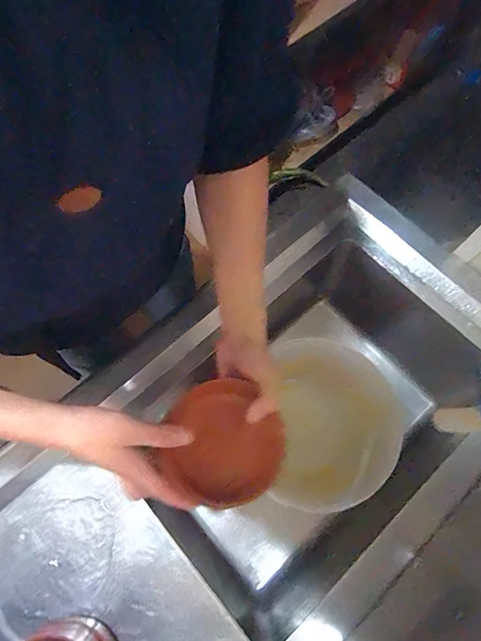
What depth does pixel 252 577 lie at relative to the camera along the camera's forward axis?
0.678 metres

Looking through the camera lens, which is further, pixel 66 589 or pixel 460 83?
pixel 460 83

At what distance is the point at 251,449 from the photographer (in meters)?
0.376

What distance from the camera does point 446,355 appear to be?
1.965 feet

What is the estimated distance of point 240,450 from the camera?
37.8 centimetres

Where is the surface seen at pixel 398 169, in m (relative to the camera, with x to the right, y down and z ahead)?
(0.259, -0.247, 0.668)

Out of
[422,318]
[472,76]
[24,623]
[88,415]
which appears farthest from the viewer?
[422,318]

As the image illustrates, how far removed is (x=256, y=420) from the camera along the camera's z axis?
0.388 meters

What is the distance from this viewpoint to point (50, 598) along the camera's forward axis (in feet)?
1.574

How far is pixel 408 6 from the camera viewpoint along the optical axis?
1.762 feet

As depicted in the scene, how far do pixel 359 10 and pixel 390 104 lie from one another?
0.438ft

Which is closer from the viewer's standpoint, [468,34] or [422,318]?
[468,34]

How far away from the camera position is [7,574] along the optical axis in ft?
1.615

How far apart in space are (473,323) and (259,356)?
0.389 m

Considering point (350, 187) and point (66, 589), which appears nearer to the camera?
point (66, 589)

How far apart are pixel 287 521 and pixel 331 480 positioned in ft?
0.567

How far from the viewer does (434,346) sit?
0.611 meters

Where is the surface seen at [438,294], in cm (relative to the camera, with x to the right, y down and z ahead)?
(30.8, -4.0, 62.6)

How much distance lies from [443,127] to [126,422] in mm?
591

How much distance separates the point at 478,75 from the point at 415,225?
21.1 centimetres

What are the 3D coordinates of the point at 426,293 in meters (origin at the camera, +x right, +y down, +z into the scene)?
(0.291, -0.041, 0.630)

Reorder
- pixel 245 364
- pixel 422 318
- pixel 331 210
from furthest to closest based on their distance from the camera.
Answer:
pixel 331 210, pixel 422 318, pixel 245 364

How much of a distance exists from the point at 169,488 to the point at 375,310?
0.463m
